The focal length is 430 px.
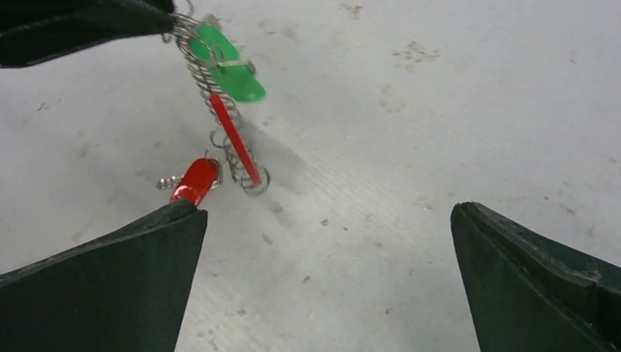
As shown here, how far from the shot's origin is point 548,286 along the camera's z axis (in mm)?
80

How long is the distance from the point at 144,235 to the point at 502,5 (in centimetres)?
36.1

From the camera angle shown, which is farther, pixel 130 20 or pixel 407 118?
pixel 407 118

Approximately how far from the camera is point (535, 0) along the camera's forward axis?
13.92 inches

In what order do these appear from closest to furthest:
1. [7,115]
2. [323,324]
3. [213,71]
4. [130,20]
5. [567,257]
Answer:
[567,257], [130,20], [213,71], [323,324], [7,115]

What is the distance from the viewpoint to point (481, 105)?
1.099ft

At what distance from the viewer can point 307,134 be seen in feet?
1.139

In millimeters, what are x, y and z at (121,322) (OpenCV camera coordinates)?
(-39, 31, 94)

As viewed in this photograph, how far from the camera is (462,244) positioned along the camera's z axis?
0.135 m

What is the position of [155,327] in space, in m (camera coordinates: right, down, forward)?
(-0.038, 0.037, 0.111)

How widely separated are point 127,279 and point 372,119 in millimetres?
272

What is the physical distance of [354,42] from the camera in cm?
36.4

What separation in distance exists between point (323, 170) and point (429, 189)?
0.269 feet

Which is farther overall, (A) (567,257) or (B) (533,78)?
(B) (533,78)

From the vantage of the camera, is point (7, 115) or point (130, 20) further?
point (7, 115)

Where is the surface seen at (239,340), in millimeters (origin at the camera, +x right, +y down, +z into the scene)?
(-49, 115, 313)

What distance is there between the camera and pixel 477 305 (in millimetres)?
121

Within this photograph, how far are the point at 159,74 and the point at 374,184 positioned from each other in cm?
20.9

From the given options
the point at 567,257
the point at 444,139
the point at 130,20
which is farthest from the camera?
the point at 444,139

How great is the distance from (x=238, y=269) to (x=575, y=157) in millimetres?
266

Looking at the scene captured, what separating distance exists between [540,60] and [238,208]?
27.1 cm

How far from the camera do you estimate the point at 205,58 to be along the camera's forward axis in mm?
233

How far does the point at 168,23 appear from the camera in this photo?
0.709ft
